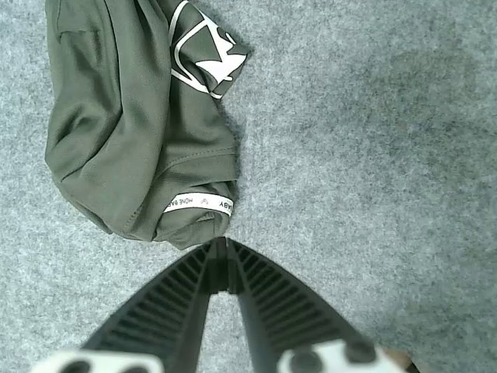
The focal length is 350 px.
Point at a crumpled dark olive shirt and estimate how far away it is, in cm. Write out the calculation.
Location: (133, 116)
Edges: (49, 124), (227, 124)
Span in pixels = 227 - 49 = 178 px
Real span ≈ 11.3 cm
Depth = focal length * real span / span in pixels = 350 * 11.3 / 178 = 22.2 cm
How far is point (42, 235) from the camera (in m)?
0.277
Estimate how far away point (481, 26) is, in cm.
21.8
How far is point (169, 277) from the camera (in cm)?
10.7
